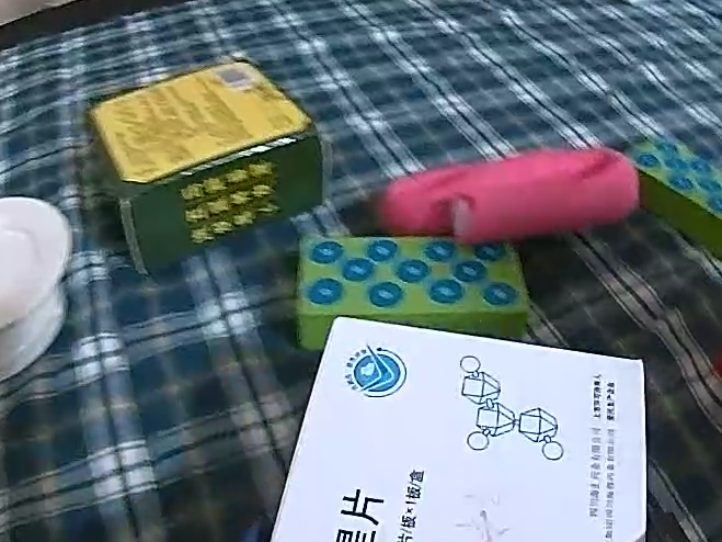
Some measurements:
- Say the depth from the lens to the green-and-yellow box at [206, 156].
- 18.2cm
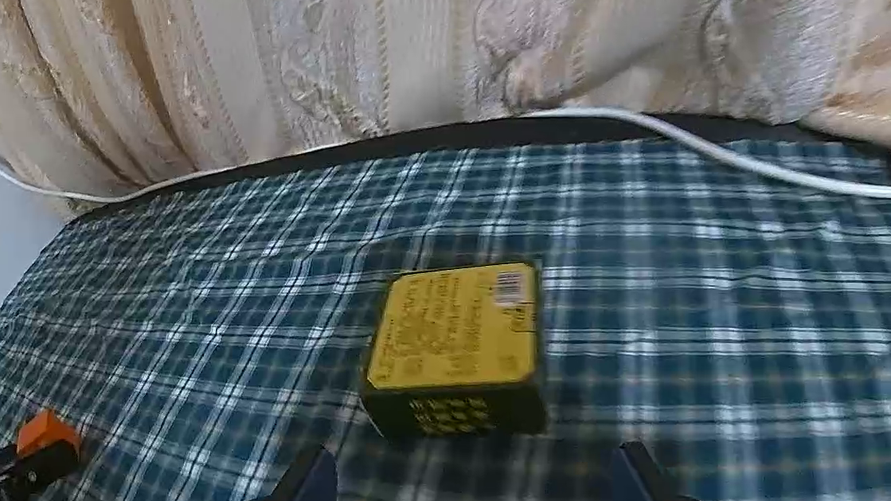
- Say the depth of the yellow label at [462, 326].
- 18.2cm
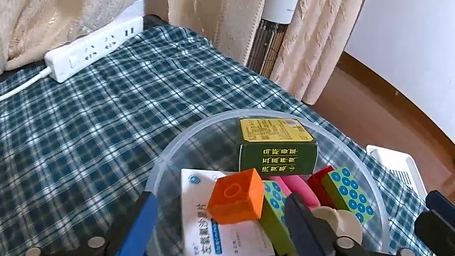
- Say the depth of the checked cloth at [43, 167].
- 19.2cm
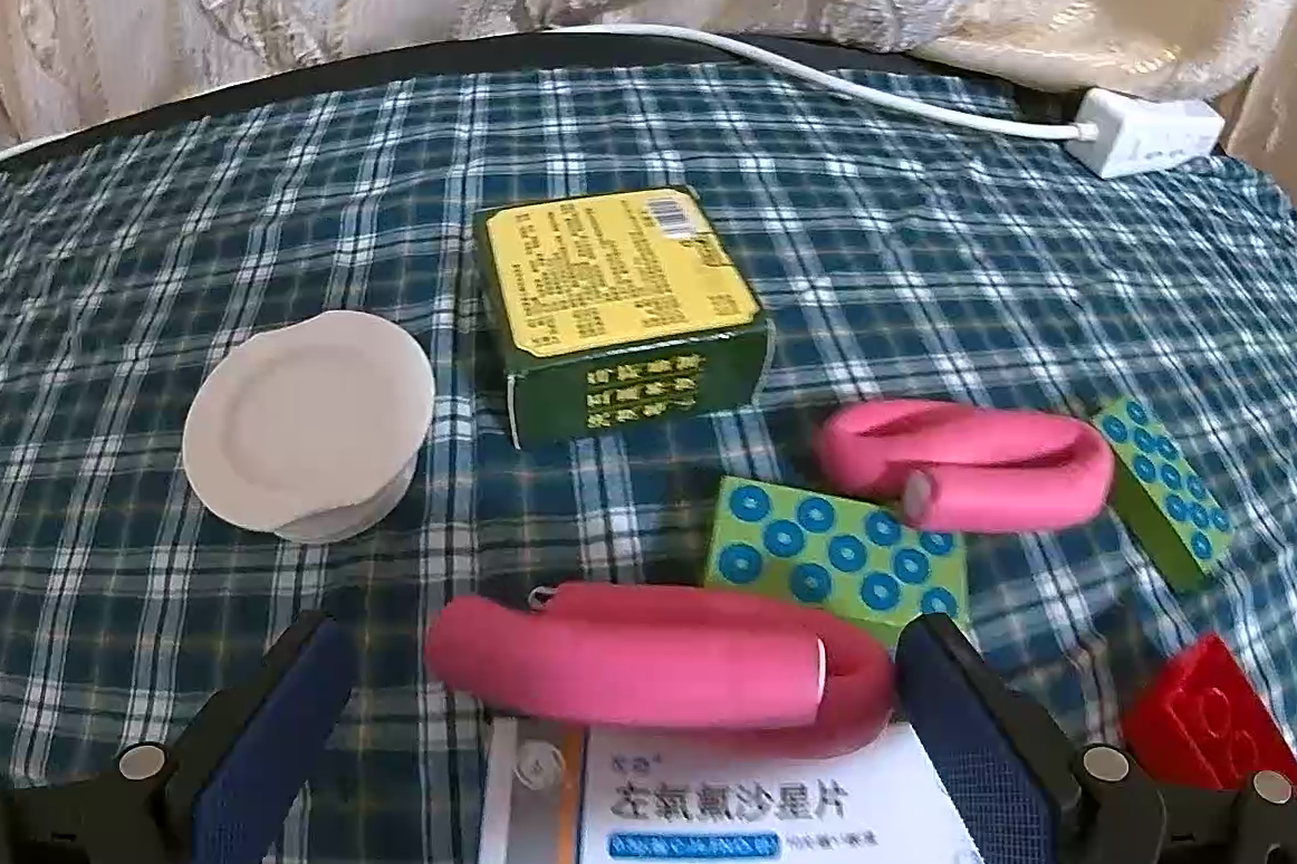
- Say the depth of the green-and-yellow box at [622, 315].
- 16.2cm
